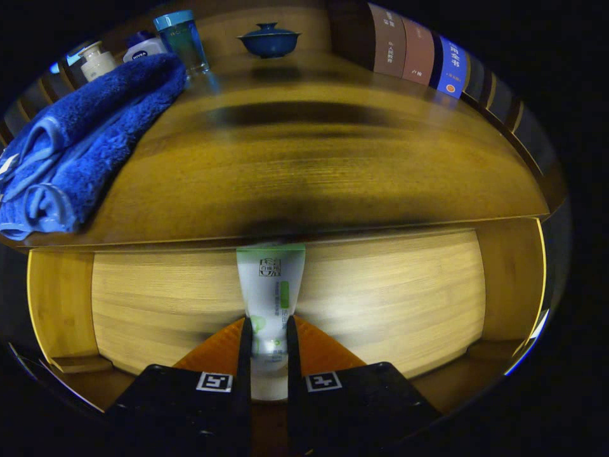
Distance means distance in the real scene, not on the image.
Query: What distance is there between the point at 414,107 and the point at 321,85? No need to be exact.
Result: Roughly 76 millimetres.
Query: What's the distance to the point at 321,85 from the camera position? No need to be exact.
Result: Roughly 122 millimetres.
Query: I'm wondering how far the point at 191,94 is from the point at 289,82. No need to be exact.
Result: Roughly 82 millimetres.
Query: Where along the depth axis is the point at 289,82, counting from the camera? No need to be exact.
Result: Roughly 122 millimetres.
Query: How far is the point at 207,96 away from the point at 264,86? No need to be exact.
Result: Roughly 45 millimetres.
Query: I'd like the distance from the camera to the point at 264,86. No need to be exact.
Result: Roughly 119 millimetres.
Query: Camera-to-point at 191,94 range? No need to be exact.
Result: Roughly 118 millimetres.
